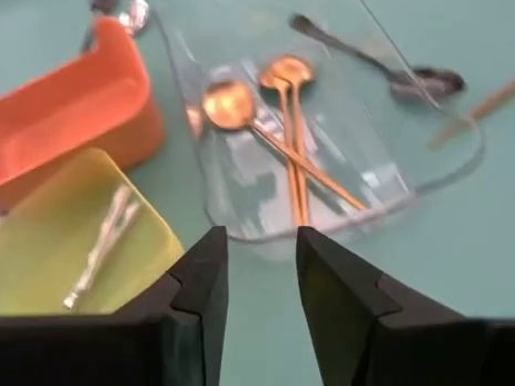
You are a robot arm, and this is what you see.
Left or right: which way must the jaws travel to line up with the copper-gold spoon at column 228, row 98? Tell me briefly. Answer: Left, that's it.
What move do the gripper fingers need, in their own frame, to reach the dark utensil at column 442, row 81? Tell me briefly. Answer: 7.1 in to the right, 1.1 in up and 9.5 in forward in the hand's frame.
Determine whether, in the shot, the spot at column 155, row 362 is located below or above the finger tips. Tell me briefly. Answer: In the shot, the spot at column 155, row 362 is below the finger tips.
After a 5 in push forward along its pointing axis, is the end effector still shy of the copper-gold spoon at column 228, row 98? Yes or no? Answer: yes
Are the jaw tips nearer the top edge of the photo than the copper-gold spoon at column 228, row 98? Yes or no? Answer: No.
